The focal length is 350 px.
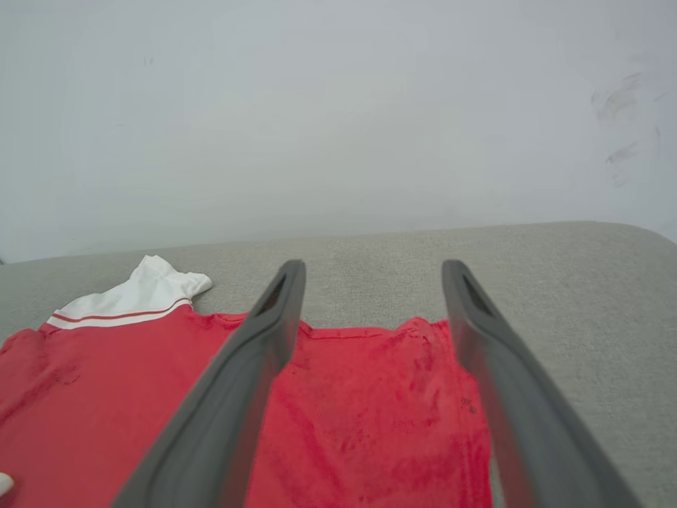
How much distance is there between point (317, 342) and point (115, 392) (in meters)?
0.170

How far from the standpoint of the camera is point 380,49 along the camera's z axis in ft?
1.641

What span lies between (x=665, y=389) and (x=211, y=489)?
0.296 m

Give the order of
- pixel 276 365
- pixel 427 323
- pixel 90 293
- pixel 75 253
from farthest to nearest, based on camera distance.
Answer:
pixel 75 253
pixel 90 293
pixel 427 323
pixel 276 365

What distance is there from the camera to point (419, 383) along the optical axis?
0.248 meters

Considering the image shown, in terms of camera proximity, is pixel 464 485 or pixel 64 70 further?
pixel 64 70

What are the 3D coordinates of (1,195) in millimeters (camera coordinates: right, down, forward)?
(-753, -132, 806)

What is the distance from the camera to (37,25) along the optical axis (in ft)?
1.883

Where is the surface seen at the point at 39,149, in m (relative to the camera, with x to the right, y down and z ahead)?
(-0.592, -0.208, 0.712)

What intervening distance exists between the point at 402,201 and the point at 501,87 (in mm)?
239

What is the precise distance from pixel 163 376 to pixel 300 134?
0.430m

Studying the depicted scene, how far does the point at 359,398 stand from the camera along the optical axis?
0.247 m

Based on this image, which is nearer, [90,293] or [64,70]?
[90,293]

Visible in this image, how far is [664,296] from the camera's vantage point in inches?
11.12

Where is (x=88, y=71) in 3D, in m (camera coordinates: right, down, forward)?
(-0.422, -0.309, 0.602)

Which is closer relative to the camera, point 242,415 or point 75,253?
point 242,415

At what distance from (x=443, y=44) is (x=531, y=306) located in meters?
0.396

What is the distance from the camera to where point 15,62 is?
0.617 m

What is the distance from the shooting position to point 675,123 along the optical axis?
0.467m

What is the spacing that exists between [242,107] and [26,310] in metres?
0.411

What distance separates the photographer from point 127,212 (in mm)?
762

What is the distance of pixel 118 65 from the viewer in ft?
1.922

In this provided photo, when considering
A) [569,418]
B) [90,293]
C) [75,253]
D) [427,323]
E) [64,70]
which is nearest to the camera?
[569,418]
